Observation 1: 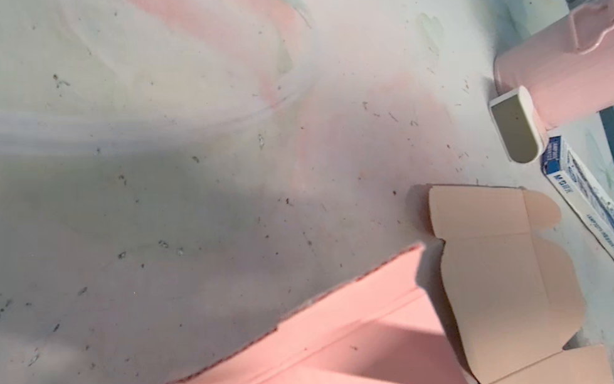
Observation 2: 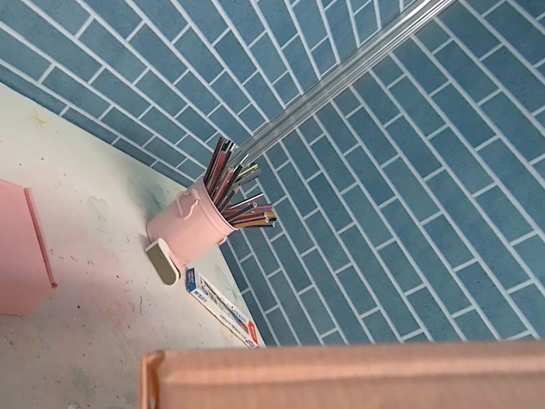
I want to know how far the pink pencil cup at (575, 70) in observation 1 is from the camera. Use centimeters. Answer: 45
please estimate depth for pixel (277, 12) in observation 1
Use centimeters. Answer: 30
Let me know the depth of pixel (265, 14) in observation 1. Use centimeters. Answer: 29
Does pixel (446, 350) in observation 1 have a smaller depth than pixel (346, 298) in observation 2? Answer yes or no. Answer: yes
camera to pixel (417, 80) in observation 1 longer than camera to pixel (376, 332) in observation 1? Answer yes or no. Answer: yes
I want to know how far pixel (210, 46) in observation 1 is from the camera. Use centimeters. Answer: 25
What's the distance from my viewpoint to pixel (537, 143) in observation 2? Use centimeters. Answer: 79
